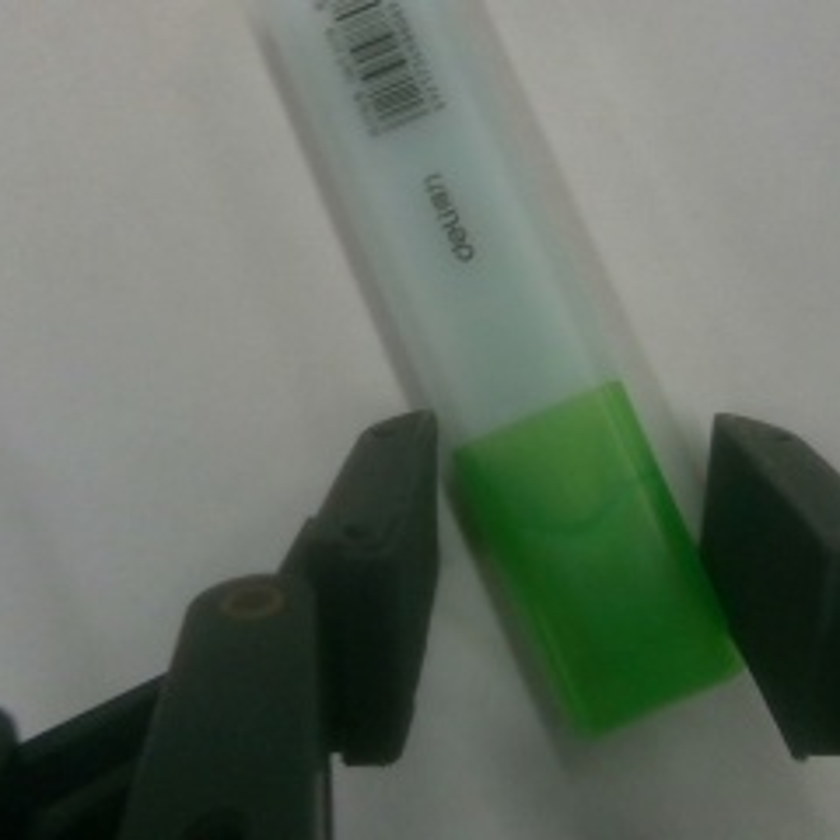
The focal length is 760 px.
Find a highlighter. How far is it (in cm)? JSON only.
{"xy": [505, 334], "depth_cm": 10.6}
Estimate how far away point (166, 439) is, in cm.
11.3
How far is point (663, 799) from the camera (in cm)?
10.9
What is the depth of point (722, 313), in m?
0.11
